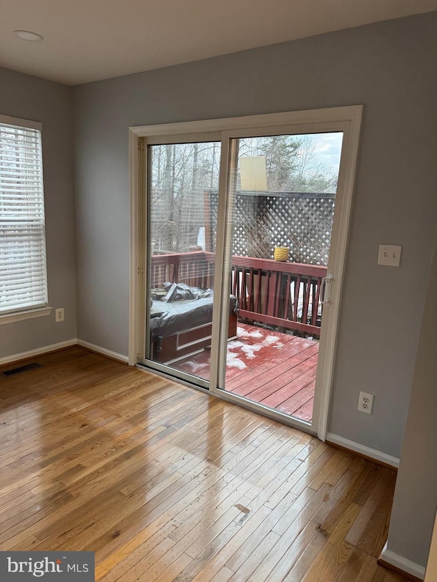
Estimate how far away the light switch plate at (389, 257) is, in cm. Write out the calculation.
Edges: (377, 255), (401, 255)
Actual size ≈ 13.1 cm
Size in the image = 401 - 377 = 24 px
Focal length ≈ 410 px
Distance = focal length · actual size / size in the image = 410 · 13.1 / 24 = 223.8 cm
